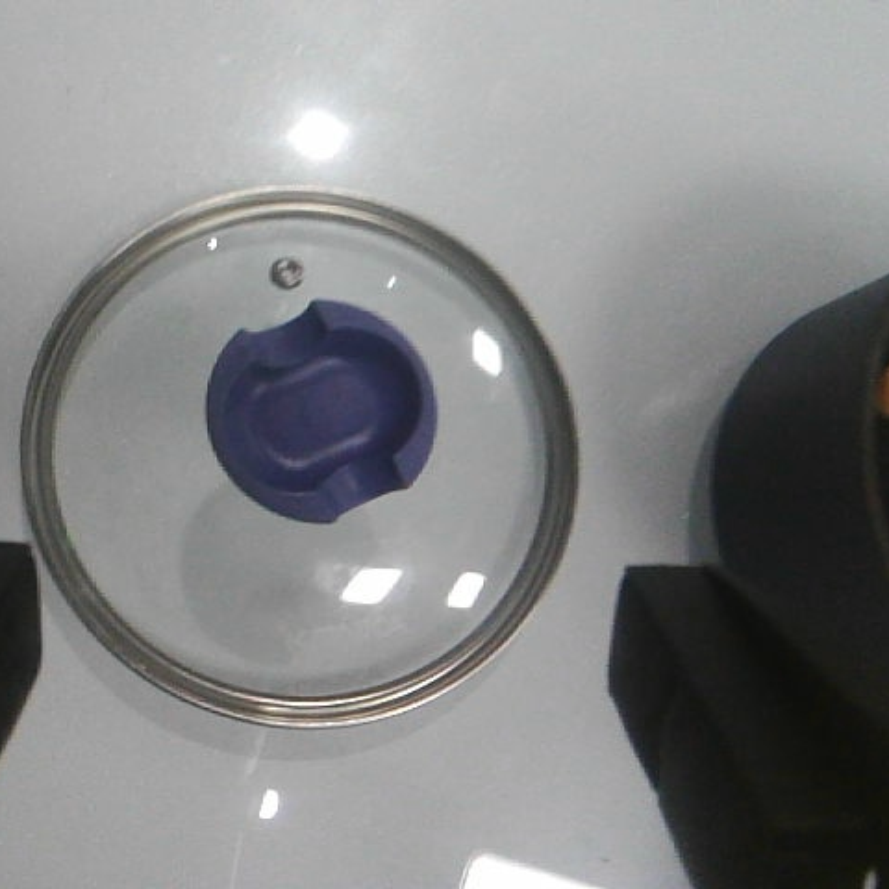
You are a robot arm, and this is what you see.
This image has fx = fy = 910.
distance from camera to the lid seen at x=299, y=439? around 0.247 metres
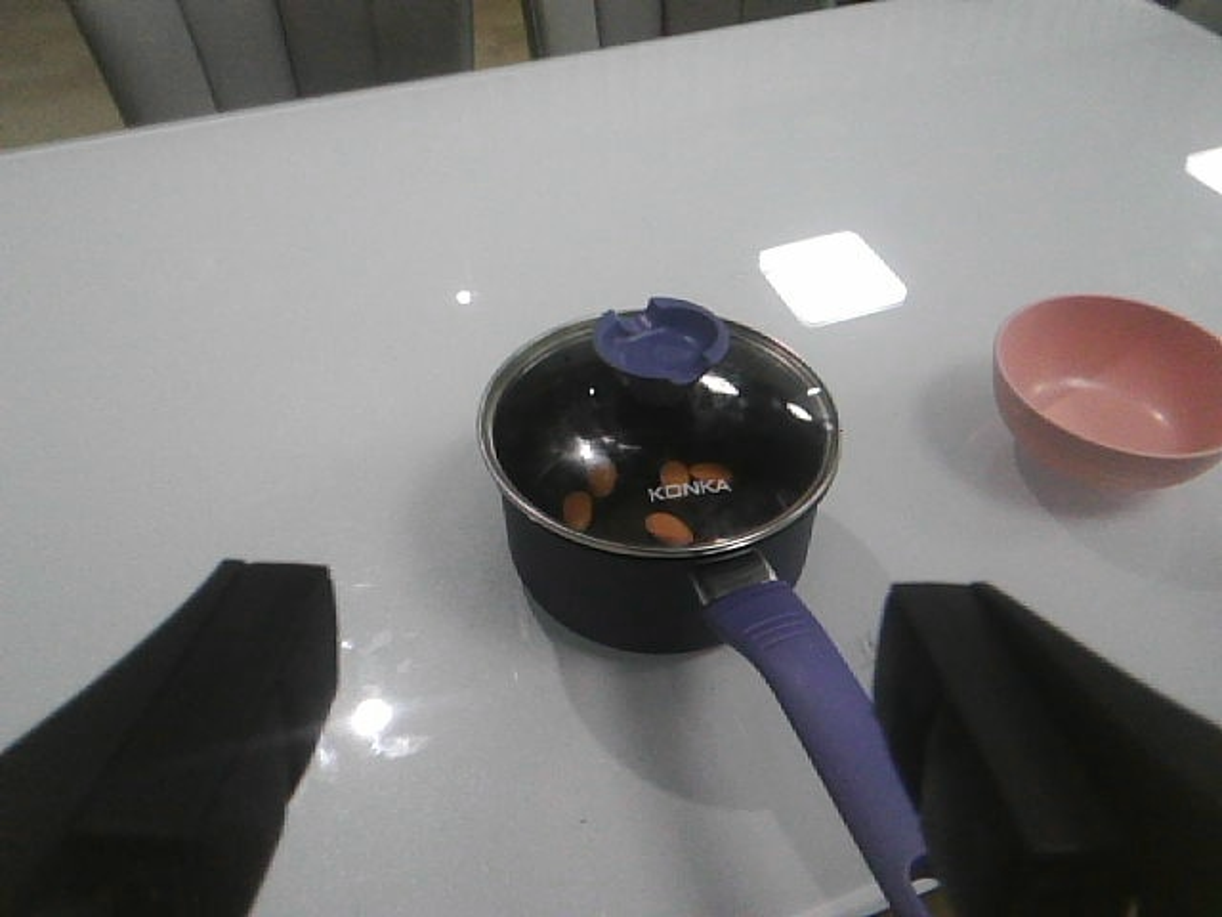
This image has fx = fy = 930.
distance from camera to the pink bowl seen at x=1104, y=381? around 0.574 metres
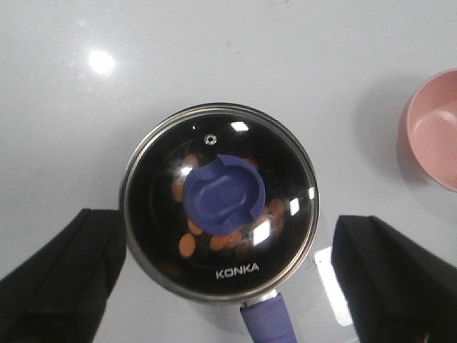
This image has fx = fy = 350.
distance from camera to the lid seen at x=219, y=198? around 0.261 metres
